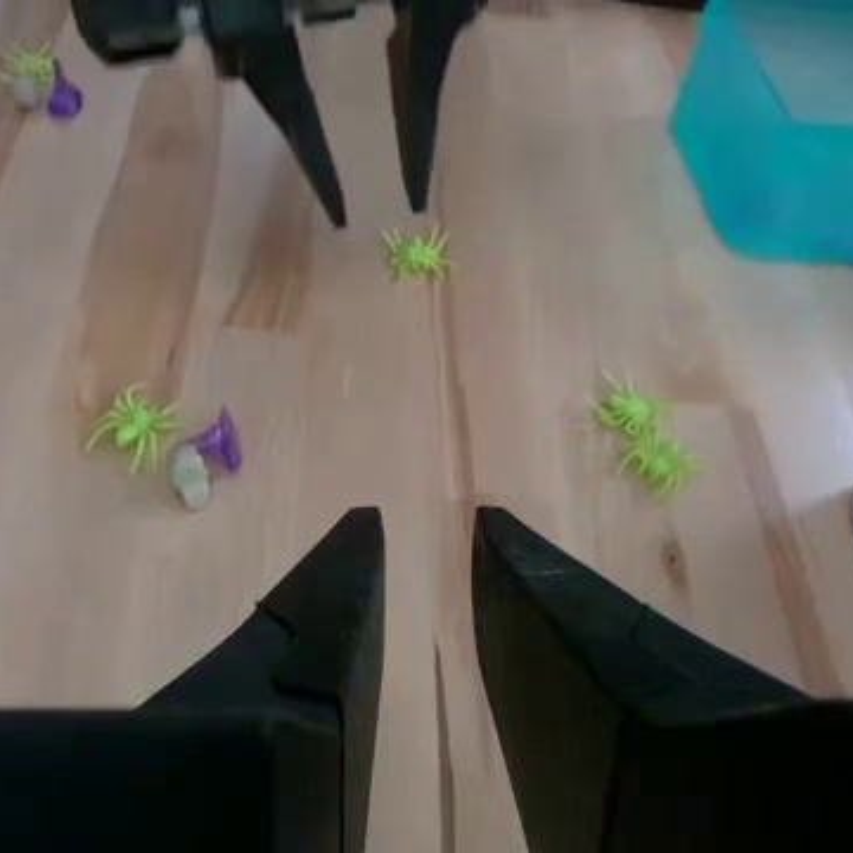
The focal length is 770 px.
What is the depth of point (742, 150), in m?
0.33
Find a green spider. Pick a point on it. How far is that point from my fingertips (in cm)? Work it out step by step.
Where the fingertips would meet: at (444, 551), depth ≈ 10.9 cm
Green spider: at (140, 425), depth ≈ 25.9 cm
Ahead = object depth − fingertip depth = 25.9 − 10.9 = 15.0 cm
Right of the fingertips ≈ -8.7 cm
Down from the fingertips ≈ -1.7 cm
Total distance = √(ahead² + right² + down²) = √(15.0² + (-8.7)² + (-1.7)²) = 17.4 cm
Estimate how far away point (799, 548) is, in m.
0.27
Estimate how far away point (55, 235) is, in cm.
30.2
